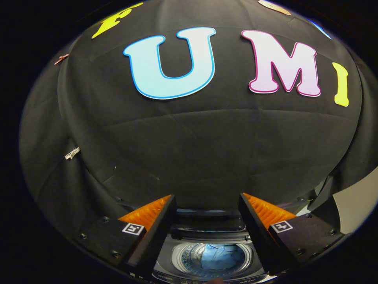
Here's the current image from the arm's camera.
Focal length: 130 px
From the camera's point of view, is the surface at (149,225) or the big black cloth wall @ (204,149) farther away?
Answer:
the big black cloth wall @ (204,149)
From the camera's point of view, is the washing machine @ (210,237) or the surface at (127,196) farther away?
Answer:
the surface at (127,196)
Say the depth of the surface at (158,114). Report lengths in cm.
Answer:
roughly 44.0 cm
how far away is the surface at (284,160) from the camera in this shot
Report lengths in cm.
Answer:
roughly 48.3 cm
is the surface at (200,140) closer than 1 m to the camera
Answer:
yep
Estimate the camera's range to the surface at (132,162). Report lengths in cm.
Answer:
roughly 57.6 cm
